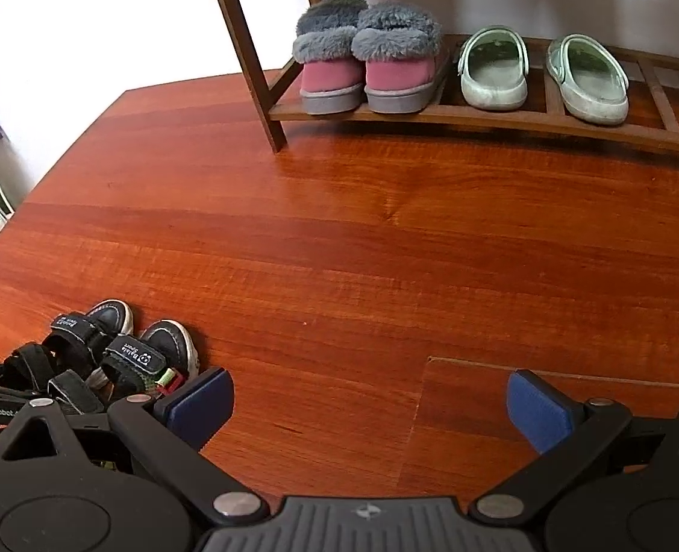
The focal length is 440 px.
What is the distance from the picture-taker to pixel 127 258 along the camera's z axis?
494 mm

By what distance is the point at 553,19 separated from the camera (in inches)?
19.68

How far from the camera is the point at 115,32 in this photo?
744mm

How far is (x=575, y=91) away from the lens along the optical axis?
1.243 feet

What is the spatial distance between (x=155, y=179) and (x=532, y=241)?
492mm

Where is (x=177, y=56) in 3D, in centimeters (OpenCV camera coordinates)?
(-32.2, -42.2, 75.8)

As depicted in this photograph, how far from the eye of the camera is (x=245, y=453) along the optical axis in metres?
0.321

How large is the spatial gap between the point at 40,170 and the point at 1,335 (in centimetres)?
106.8

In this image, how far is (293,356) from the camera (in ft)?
1.203

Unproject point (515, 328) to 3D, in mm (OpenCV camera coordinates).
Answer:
(140, 42, 338)

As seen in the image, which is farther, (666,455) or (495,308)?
(495,308)

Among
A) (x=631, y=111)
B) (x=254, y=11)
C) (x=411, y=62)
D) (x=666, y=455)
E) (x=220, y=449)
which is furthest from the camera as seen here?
(x=254, y=11)

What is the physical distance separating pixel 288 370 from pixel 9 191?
172.0 cm

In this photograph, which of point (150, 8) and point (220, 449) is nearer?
point (220, 449)

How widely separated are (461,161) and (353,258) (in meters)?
0.173

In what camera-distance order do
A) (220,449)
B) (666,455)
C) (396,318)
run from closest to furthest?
(666,455) < (220,449) < (396,318)

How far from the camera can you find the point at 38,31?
77.6 cm

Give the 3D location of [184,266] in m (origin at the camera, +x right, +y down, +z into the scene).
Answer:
(-0.168, -0.010, 0.464)

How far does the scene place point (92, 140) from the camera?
0.743 metres

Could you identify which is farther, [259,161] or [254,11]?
[254,11]

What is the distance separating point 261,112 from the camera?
0.507 metres

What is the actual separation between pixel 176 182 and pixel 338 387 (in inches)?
14.84

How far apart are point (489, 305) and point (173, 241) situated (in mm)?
348
